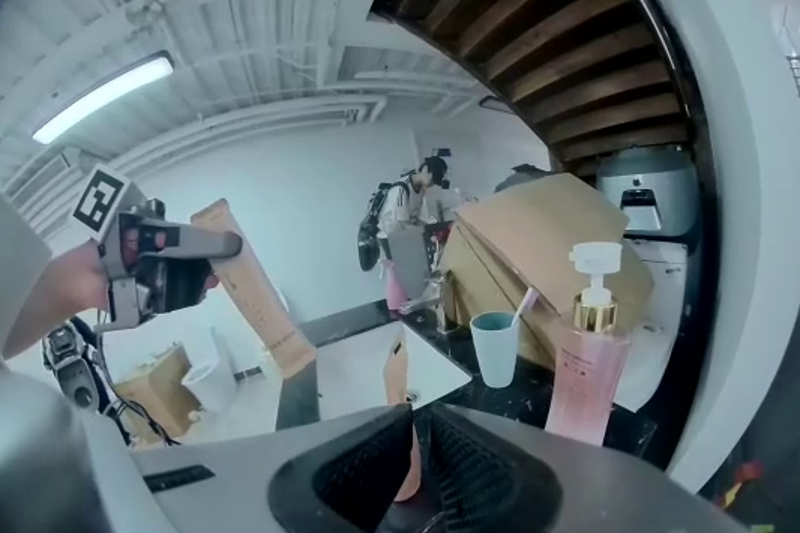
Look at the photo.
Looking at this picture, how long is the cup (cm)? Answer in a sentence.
The longest side of the cup is approximately 13.6cm.

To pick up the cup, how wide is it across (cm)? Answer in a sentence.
The real-world width of the cup is close to 6.5cm.

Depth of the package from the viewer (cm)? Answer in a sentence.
The package lies at roughly 21.1cm from the camera.

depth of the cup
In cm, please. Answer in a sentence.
The range from the camera to the cup is 35.3cm.

